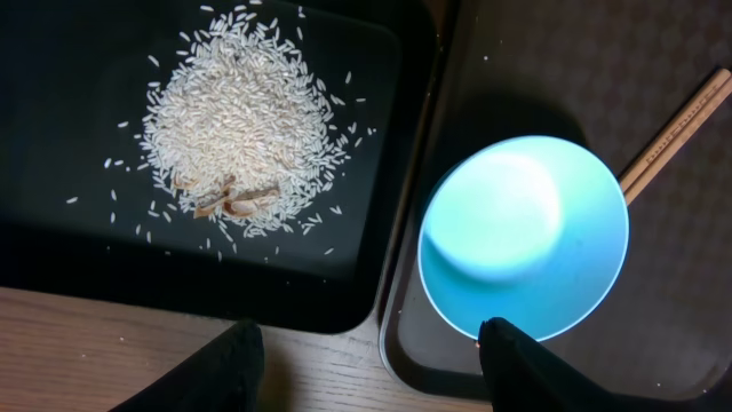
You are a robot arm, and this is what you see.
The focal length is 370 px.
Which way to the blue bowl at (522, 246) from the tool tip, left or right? Right, that's it.
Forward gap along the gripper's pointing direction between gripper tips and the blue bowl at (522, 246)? Approx. 14.4cm.
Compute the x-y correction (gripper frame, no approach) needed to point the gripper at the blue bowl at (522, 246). Shift 10.5cm to the right and 6.3cm down.
